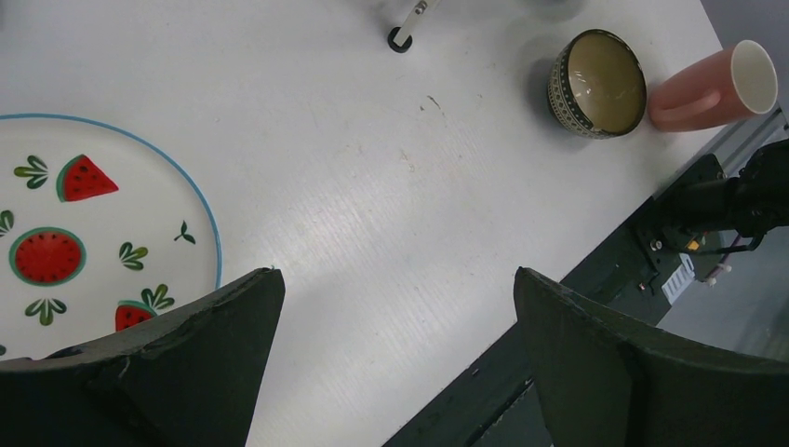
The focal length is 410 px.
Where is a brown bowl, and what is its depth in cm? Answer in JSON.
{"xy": [598, 84], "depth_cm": 45.5}
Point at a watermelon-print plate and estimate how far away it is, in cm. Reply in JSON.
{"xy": [111, 256], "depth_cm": 28.4}
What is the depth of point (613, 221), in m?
0.48
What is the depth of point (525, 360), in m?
0.42
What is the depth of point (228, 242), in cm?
32.0
